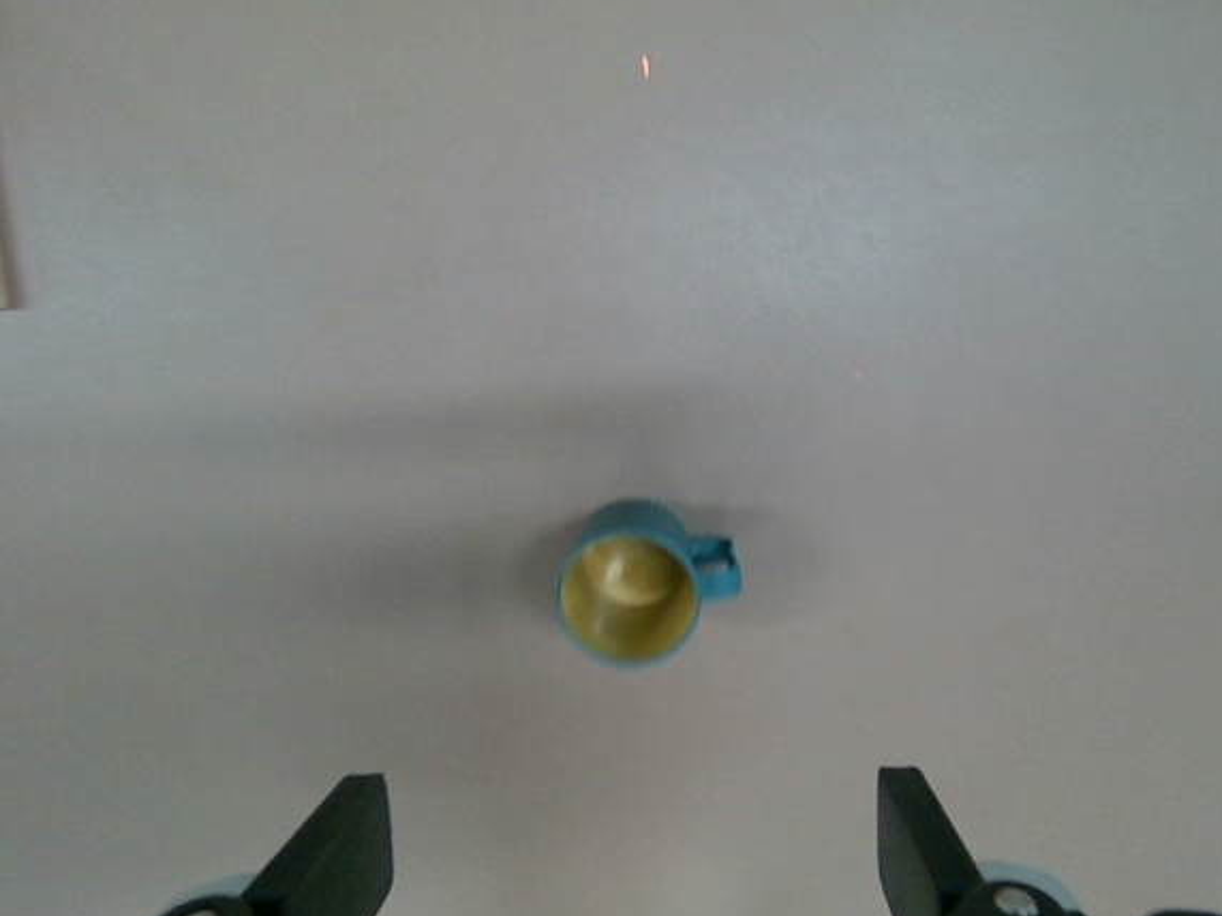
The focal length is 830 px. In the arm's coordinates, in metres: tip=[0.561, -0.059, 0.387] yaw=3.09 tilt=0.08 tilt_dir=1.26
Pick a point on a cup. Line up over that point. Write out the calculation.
Cup: at (638, 576)
Going straight down, the gripper lands at: (679, 459)
Error right in the image ≈ -0.029 m
Error up in the image ≈ -0.080 m
Image right, in the arm's axes = (cos(yaw), sin(yaw)) = (cos(3.09), sin(3.09)) = (-0.999, 0.052)
Image up, in the arm's axes = (-sin(yaw), cos(yaw)) = (-0.052, -0.999)
Move = error right * image right + error up * image up = -0.029 * (-0.999, 0.052) + (-0.080) * (-0.052, -0.999) = (0.033, 0.078) m
Target = tip + move = (0.561, -0.059) + (0.033, 0.078) = (0.594, 0.019) m
Length of the move = sqrt(0.033^2 + 0.078^2) = 0.085 m
Lined up before the move (within 0.02 m)? 0.085 >= 0.02, so no
